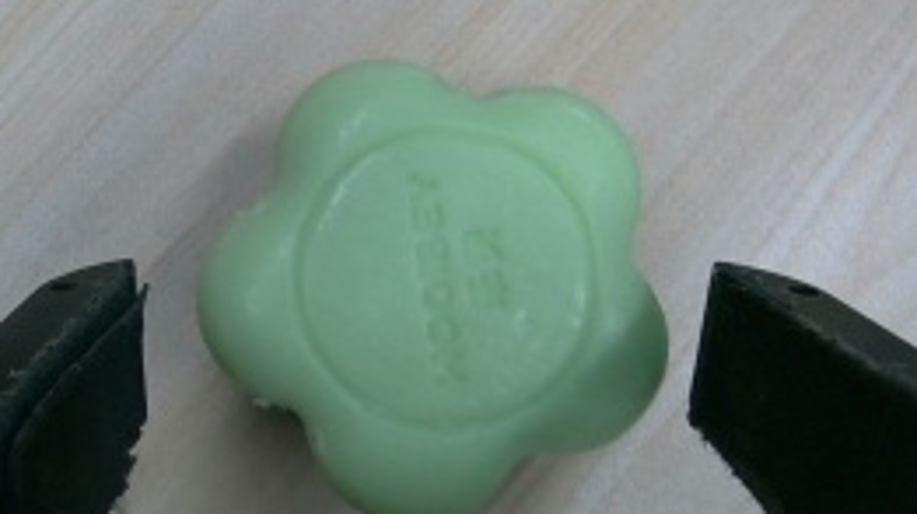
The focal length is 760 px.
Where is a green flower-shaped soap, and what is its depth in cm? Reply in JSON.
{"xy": [428, 305], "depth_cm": 9.7}
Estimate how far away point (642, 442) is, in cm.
13.1
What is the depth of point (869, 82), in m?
0.138
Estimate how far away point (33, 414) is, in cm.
6.8
